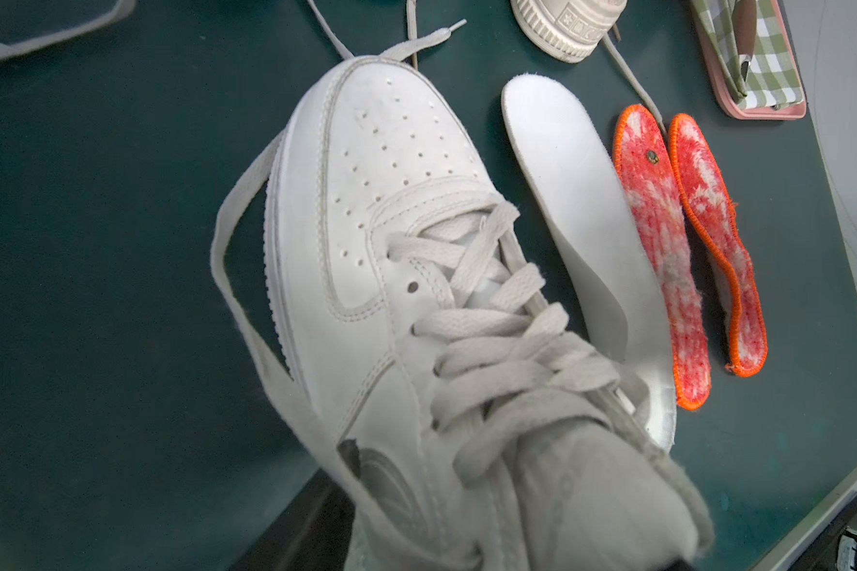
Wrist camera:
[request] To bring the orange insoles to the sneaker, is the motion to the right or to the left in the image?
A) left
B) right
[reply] A)
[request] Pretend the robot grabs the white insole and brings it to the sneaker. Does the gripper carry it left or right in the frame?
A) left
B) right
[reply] A)
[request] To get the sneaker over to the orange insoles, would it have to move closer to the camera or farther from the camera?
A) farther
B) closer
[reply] A)
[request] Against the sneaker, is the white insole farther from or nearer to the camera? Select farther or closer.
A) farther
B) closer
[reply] A)
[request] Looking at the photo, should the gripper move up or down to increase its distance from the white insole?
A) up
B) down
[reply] B)
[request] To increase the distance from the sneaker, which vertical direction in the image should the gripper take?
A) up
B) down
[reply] B)
